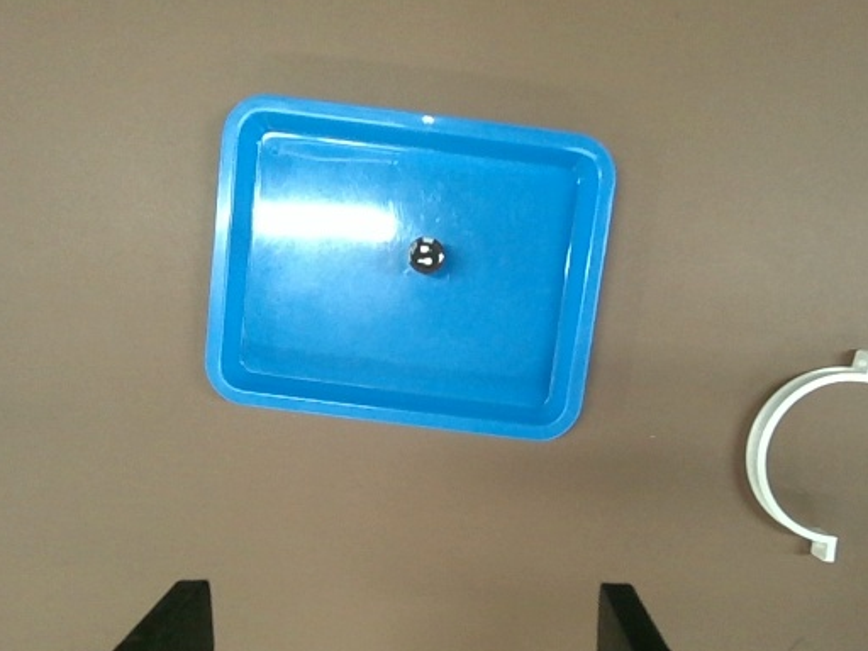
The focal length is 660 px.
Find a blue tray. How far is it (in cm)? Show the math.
Pixel: (389, 414)
Edge pixels: (213, 244), (600, 292)
Size in pixels = √((600 − 213)² + (292 − 244)²) = 390 px
True size ≈ 33.6 cm
Distance = focal length × true size / size in pixels = 660 × 33.6 / 390 = 56.9 cm
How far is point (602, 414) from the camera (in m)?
0.611
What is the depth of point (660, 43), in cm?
56.5
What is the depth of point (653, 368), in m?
0.605
